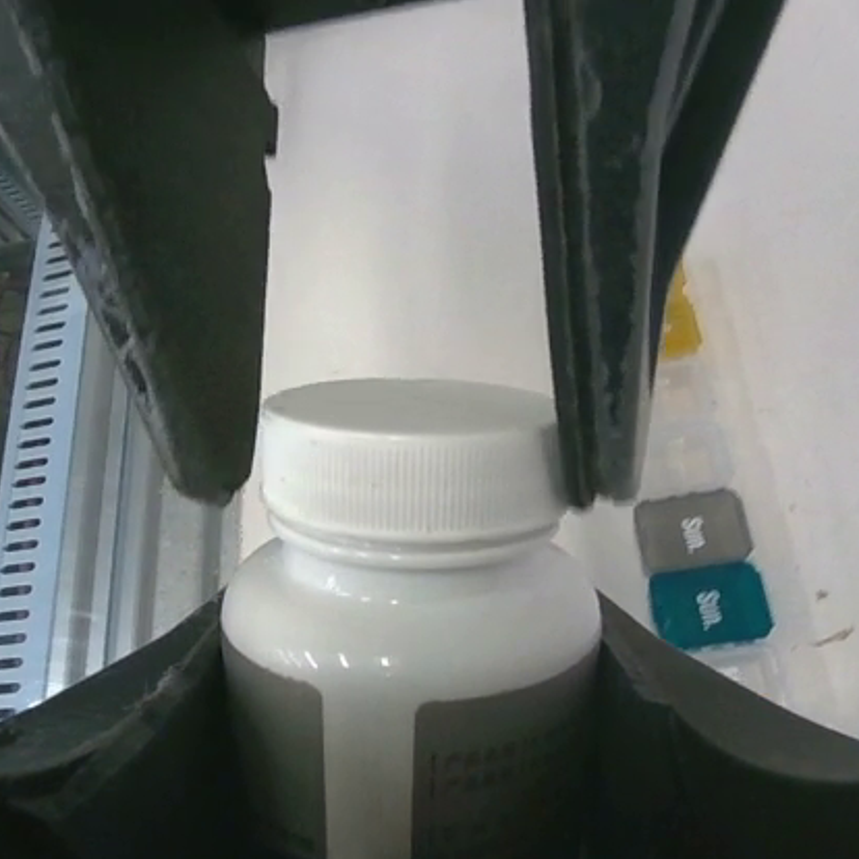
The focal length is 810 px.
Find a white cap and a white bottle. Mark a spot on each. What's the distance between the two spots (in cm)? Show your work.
White cap: at (372, 459), depth ≈ 8.6 cm
White bottle: at (409, 633), depth ≈ 8.9 cm
Gap across the image ≈ 1.9 cm
Depth gap = 8.9 − 8.6 = 0.3 cm
Total distance = √(gap across the image² + depth gap²) = √(1.9² + 0.3²) = 1.9 cm
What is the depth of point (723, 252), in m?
0.36
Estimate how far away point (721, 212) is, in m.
0.37
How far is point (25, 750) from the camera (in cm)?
7.5
